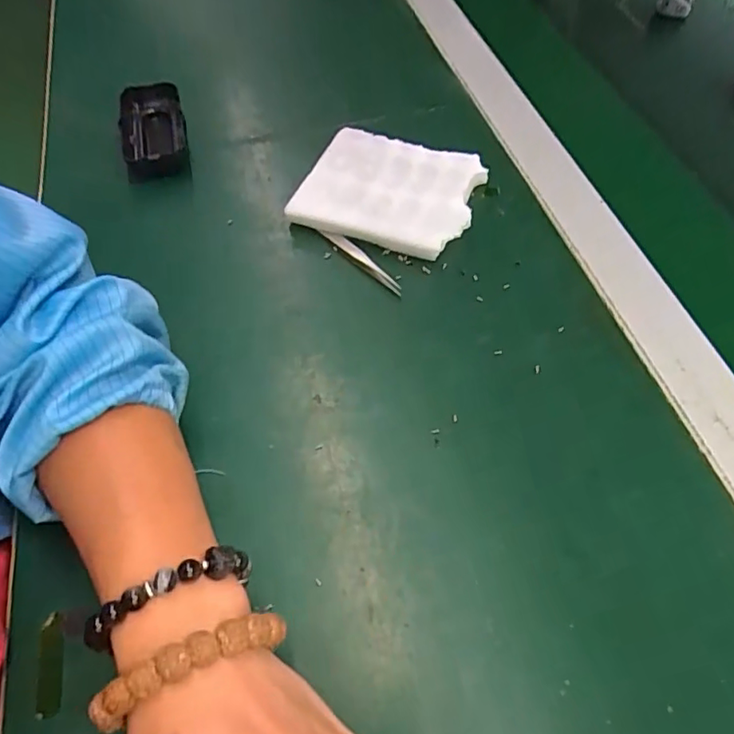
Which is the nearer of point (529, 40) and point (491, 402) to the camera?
point (491, 402)

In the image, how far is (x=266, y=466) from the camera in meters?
0.34

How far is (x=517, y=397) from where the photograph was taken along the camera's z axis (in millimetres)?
358

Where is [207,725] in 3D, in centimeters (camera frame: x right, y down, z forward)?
(-5.7, 12.8, 20.0)

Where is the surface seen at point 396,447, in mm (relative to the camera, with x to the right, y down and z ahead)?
(18, 49, 343)

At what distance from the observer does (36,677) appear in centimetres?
28.0

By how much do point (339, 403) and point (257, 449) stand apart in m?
0.06

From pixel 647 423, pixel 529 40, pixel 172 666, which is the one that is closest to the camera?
pixel 172 666

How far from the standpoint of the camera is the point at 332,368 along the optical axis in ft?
1.23

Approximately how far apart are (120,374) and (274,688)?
0.527 feet

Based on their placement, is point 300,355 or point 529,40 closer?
point 300,355

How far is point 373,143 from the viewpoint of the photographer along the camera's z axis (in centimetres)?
48.1

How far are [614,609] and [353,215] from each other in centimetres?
30.8

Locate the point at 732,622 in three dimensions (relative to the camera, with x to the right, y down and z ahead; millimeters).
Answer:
(182, 127, 280)

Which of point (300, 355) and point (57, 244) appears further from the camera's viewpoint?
point (300, 355)

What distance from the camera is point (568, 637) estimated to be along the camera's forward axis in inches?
11.05

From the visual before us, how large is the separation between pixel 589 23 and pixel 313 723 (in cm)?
111.7

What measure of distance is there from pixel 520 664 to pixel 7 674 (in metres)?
0.26

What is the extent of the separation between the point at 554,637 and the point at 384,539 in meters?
0.10

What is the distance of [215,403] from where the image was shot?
1.202 ft

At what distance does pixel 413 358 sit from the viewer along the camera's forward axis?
38.1 centimetres

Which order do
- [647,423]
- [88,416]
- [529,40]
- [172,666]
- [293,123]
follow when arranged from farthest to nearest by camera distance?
[529,40]
[293,123]
[647,423]
[88,416]
[172,666]

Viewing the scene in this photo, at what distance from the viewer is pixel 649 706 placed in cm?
26.6
